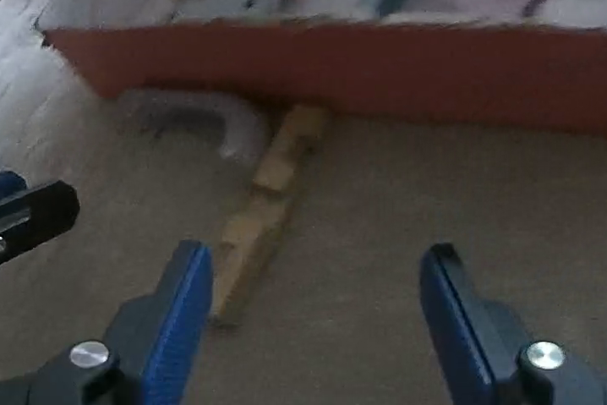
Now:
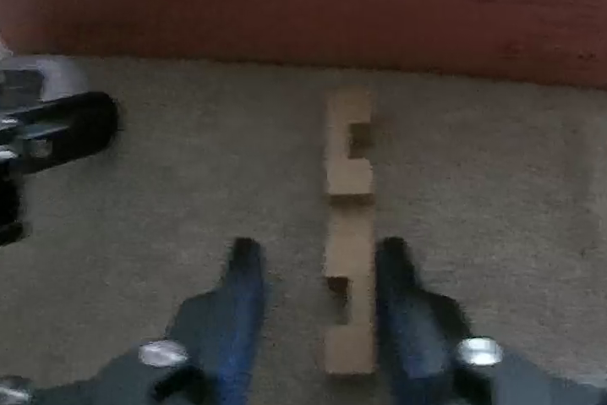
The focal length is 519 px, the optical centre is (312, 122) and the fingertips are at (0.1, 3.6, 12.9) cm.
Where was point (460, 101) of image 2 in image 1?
[576, 158]
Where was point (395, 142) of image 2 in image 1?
[513, 200]
